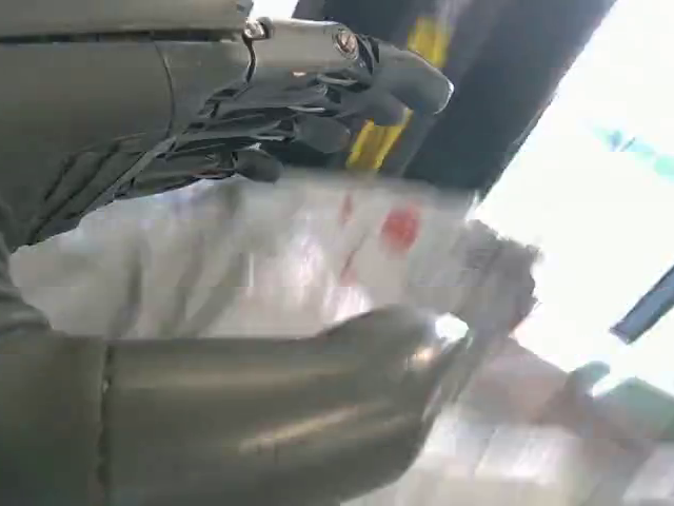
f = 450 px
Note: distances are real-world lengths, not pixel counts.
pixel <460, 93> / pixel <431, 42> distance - 3.2 cm
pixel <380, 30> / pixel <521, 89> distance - 8.3 cm
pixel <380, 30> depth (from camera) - 25.0 cm
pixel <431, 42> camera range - 24.7 cm
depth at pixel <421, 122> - 26.4 cm
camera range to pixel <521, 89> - 24.7 cm
